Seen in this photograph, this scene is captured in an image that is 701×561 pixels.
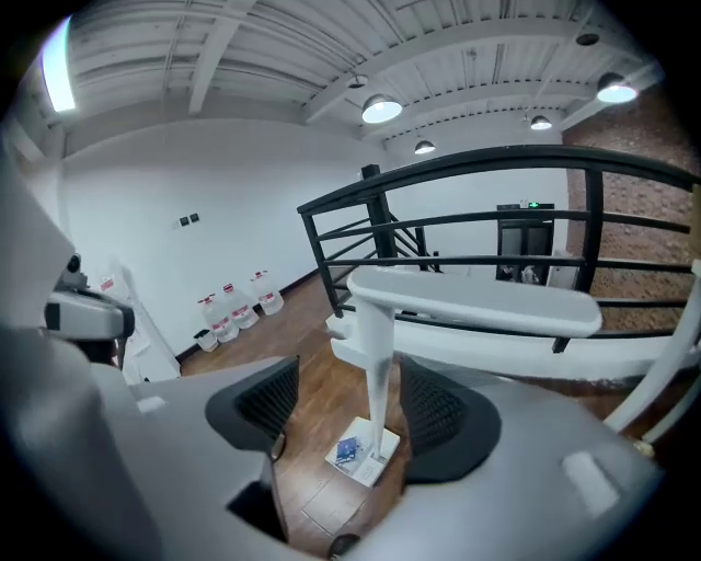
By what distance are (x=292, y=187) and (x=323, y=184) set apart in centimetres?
71.3

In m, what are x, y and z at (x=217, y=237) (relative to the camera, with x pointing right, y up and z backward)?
(-1.552, 0.468, -1.667)

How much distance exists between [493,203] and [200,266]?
6749mm

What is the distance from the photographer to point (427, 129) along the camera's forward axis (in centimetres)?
388.5

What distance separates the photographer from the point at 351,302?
144.0cm

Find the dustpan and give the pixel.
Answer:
[362, 450]

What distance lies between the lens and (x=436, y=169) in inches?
20.09

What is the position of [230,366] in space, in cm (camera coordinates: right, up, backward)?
(-102.2, -79.1, -117.5)

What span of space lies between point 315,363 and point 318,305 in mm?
832

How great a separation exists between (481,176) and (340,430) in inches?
242.99

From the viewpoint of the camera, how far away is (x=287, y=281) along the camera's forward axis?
97.10 inches

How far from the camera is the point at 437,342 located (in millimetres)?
845

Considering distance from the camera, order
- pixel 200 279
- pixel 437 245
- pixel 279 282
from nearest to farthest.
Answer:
pixel 200 279 < pixel 279 282 < pixel 437 245

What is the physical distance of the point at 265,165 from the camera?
6.581 feet

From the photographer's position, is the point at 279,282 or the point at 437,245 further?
the point at 437,245

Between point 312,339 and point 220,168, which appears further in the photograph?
point 220,168

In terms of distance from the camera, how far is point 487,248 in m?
4.40

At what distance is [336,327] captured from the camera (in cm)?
132.0
